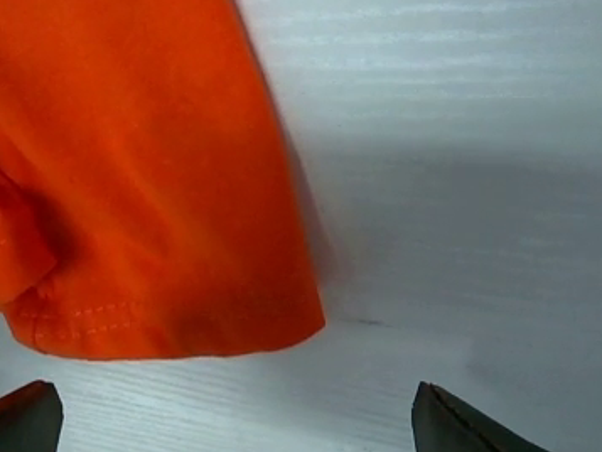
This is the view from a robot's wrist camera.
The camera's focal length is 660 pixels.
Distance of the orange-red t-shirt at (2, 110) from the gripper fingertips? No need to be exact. 9cm.
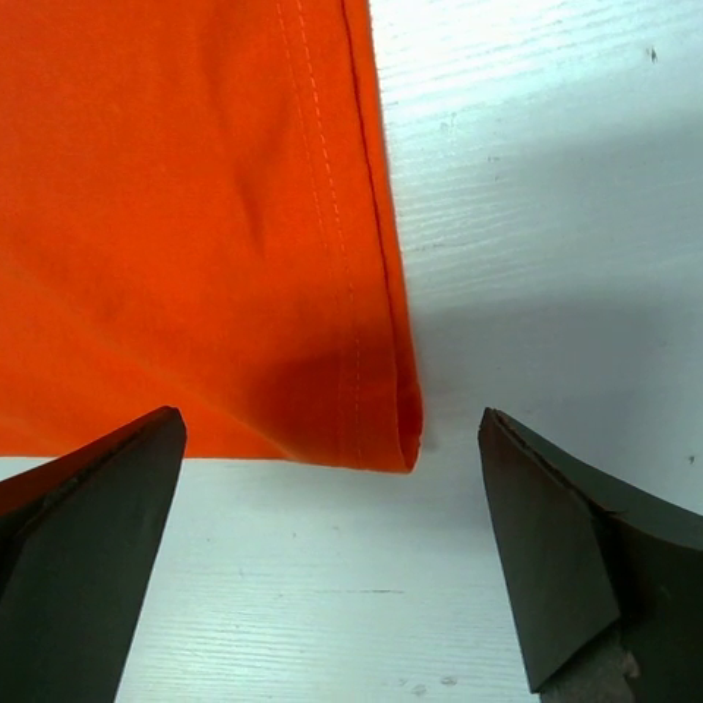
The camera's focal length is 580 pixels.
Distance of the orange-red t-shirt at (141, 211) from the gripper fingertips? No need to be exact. 9cm.
